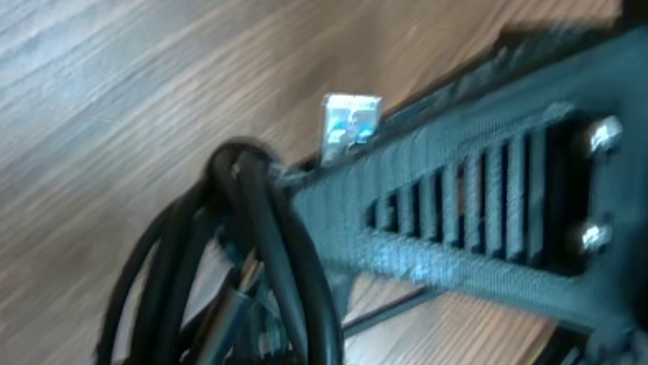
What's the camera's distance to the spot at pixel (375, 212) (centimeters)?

10.5 centimeters.

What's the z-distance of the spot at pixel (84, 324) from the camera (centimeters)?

Roughly 23.2 centimeters.

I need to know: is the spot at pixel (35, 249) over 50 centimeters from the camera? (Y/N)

N

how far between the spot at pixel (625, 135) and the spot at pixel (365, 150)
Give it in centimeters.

Just about 5.0 centimeters.

